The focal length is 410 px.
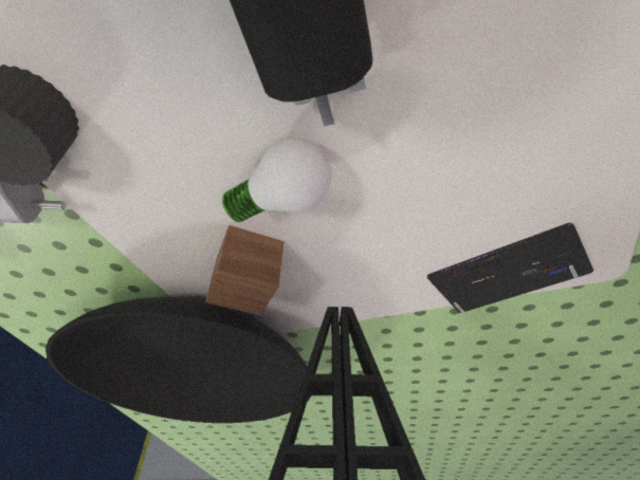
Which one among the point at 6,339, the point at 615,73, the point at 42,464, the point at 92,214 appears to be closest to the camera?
the point at 615,73

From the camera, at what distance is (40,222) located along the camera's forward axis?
240 mm

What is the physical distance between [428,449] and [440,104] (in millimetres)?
517

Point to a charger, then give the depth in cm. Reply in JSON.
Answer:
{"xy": [10, 201], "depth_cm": 19.5}

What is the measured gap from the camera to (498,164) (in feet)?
0.648

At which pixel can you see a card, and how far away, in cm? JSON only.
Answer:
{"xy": [514, 269], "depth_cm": 25.5}

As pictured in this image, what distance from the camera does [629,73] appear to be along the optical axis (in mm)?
163

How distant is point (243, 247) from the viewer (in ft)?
0.749

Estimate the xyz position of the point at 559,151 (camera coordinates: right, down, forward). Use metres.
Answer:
(0.109, -0.040, 0.191)

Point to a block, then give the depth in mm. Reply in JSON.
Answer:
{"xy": [245, 271], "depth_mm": 219}

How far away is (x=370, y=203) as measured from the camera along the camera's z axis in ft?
0.719

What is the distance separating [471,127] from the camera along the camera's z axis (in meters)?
0.183

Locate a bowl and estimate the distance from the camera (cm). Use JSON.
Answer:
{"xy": [179, 361], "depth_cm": 36.2}

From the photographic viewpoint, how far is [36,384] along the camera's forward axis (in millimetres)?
660

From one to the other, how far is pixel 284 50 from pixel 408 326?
24.2 centimetres

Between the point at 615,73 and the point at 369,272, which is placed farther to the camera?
the point at 369,272

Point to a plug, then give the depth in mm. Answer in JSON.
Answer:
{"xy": [306, 41], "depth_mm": 118}

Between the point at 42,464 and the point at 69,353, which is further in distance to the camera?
the point at 42,464

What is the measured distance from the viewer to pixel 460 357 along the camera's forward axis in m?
0.352

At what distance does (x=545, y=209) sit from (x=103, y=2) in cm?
22.0

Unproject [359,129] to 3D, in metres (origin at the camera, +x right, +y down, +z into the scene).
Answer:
(0.017, -0.049, 0.185)

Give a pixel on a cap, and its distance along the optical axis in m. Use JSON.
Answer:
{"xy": [20, 126], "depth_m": 0.157}

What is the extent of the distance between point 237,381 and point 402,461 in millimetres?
287
